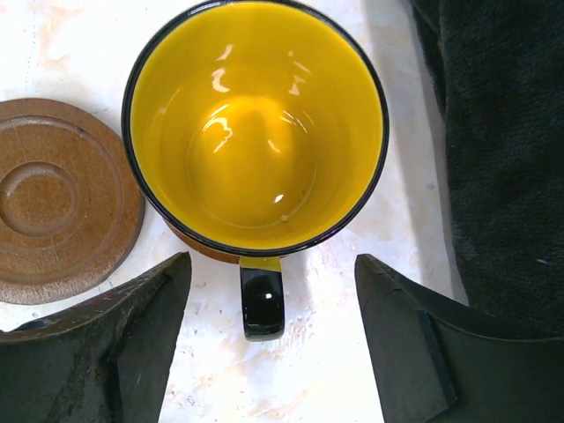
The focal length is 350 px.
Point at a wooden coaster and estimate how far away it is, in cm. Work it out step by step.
Location: (73, 203)
Opposite edges: (72, 106), (72, 294)
Span in pixels = 294 - 106 = 188 px
Actual span ≈ 10.1 cm
Distance = focal length × actual span / span in pixels = 350 × 10.1 / 188 = 18.8 cm
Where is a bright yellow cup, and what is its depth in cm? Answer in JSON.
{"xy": [256, 115], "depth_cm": 17.2}
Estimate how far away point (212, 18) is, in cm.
11.5
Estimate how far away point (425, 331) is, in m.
0.081
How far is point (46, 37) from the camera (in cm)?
19.4
